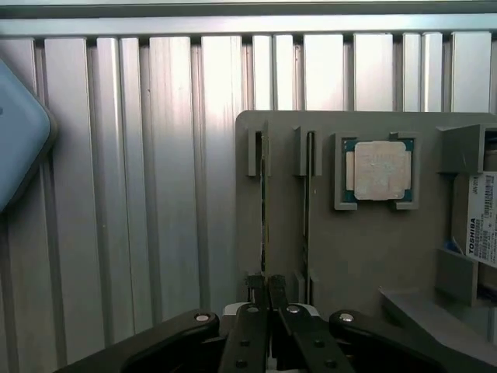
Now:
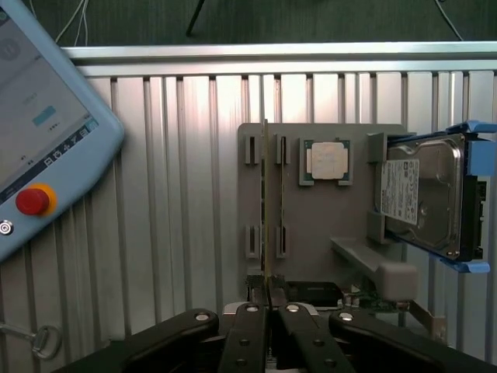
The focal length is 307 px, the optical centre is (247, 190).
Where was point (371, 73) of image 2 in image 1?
[445, 33]
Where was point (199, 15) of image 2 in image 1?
out of view
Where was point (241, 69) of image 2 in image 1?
[242, 26]
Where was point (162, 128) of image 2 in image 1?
[117, 117]
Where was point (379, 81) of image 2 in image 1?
[457, 46]
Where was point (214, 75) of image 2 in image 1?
[199, 36]
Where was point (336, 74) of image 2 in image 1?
[390, 34]
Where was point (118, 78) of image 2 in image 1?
[46, 39]
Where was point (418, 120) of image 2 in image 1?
out of view
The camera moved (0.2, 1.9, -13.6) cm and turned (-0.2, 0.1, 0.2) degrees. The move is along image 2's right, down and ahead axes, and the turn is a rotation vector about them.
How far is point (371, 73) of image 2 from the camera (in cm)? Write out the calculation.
Same point in image 1: (445, 33)
Lens distortion: small
Corrected for the turn = (445, 33) rotated by (0.2, -0.1, -0.2) degrees = (444, 31)
Disparity in x = 444 - 371 = 73 px
Pixels from centre = 444 - 247 = 197 px
Depth = (focal length · move right - pixels from centre · move ahead) / disparity = (307 · 0.2 - 197 · (-13.6)) / 73 = (61.4 - (-2679.2)) / 73 = 2740.6 / 73 = 37.5 cm
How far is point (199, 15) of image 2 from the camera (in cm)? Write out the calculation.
Same point in image 1: out of view, so can't triangulate
Estimated depth ≈ 116.1 cm
